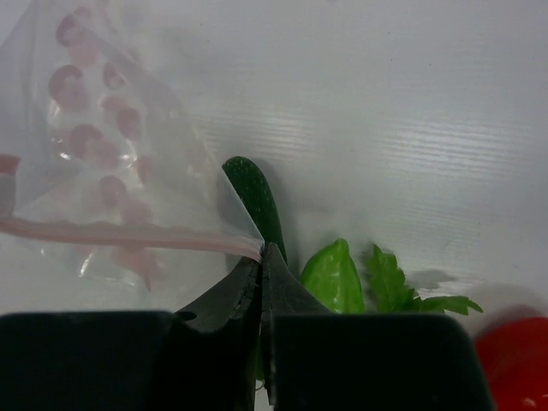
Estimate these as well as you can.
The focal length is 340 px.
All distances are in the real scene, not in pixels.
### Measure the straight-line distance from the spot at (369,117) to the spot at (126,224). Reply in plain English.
Close to 209 mm.

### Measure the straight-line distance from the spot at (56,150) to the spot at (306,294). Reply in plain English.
Close to 281 mm.

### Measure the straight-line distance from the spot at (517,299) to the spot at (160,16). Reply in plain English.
Close to 340 mm.

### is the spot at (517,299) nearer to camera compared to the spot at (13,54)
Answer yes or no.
yes

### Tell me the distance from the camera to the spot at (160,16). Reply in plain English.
It's about 263 mm away.

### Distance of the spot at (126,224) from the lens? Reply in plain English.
Its depth is about 277 mm.

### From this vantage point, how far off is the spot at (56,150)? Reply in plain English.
Depth: 282 mm.

